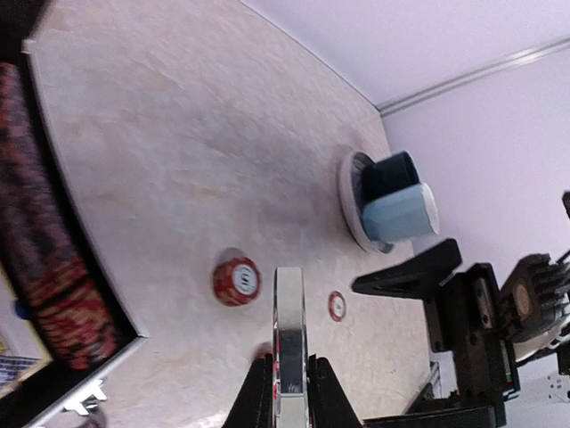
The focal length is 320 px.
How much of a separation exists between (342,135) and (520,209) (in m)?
0.495

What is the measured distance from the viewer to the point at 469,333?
0.577 ft

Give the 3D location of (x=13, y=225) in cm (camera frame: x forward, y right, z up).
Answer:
(11.5, -13.5, -0.5)

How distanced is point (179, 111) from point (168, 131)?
2.9 centimetres

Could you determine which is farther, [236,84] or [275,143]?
[275,143]

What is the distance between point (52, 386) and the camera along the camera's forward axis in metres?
0.115

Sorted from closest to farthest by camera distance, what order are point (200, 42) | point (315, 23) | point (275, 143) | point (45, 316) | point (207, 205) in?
point (45, 316) → point (207, 205) → point (200, 42) → point (275, 143) → point (315, 23)

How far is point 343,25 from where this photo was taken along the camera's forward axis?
530 mm

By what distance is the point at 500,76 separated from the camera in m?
0.668

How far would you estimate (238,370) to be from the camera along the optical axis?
0.250m

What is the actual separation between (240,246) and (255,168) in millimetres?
92

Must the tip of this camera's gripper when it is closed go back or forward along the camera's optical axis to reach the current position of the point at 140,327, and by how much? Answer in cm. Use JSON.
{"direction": "forward", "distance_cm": 7.2}

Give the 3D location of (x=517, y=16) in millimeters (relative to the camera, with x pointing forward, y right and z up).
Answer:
(479, 530, 453)

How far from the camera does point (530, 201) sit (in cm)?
61.0

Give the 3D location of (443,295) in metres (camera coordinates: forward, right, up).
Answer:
(0.217, 0.121, -0.062)

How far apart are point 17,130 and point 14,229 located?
53 mm

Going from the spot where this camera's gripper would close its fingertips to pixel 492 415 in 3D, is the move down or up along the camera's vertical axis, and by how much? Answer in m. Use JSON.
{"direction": "down", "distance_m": 0.073}

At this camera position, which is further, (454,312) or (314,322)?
(314,322)

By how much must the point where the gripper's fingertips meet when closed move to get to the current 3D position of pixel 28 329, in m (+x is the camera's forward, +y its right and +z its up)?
(0.024, -0.136, -0.009)

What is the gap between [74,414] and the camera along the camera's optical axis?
13.6cm

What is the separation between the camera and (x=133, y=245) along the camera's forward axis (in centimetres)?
20.9

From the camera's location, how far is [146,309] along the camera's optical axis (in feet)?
0.666

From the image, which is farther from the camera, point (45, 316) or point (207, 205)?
point (207, 205)

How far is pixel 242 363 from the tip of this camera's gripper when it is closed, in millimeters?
185

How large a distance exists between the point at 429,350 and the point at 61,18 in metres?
0.945

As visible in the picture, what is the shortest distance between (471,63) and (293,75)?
553 millimetres

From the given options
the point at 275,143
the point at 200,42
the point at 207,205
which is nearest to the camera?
the point at 207,205
